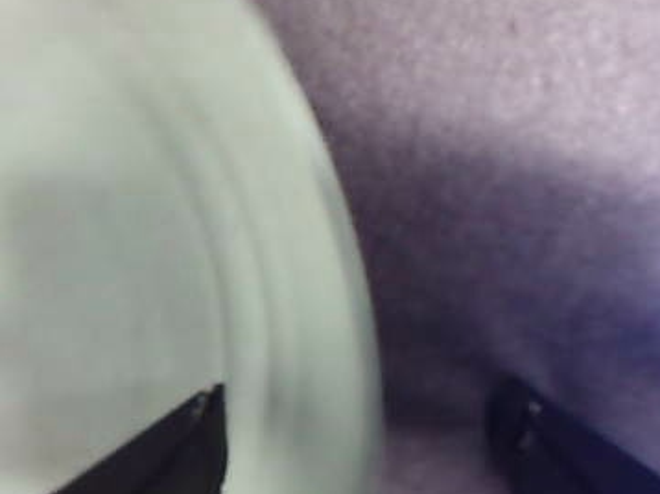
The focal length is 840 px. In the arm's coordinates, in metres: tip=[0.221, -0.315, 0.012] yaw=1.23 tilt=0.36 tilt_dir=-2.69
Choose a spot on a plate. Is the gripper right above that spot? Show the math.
Plate: at (2, 203)
Where the gripper would land: (365, 410)
Gap right in the picture ≈ -0.059 m
Gap up in the picture ≈ 0.033 m
Picture right, in the arm's axes = (cos(yaw), sin(yaw)) = (cos(1.23), sin(1.23)) = (0.334, 0.942)
Picture up, in the arm's axes = (-sin(yaw), cos(yaw)) = (-0.942, 0.334)
Move = gap right × picture right + gap up × picture up = -0.059 × (0.334, 0.942) + 0.033 × (-0.942, 0.334) = (-0.051, -0.045) m
Goal = tip + move = (0.221, -0.315) + (-0.051, -0.045) = (0.170, -0.360) m
Distance to move = √((-0.051)² + (-0.045)²) = 0.068 m
Lined up (within 0.02 m)? 0.068 ≥ 0.02, so no
